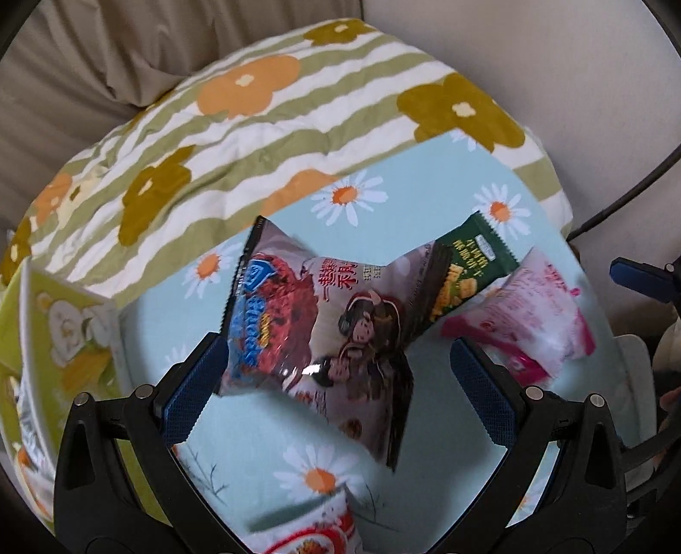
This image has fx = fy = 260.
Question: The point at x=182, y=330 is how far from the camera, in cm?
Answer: 19.9 centimeters from the camera.

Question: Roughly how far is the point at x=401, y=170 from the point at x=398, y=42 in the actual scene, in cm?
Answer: Around 71.3 centimeters.

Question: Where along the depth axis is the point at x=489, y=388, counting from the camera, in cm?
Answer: Approximately 7.3 centimeters.

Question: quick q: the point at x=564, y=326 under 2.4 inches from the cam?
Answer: No

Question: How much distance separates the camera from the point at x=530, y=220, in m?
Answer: About 0.183 meters.

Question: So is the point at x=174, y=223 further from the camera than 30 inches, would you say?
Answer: No

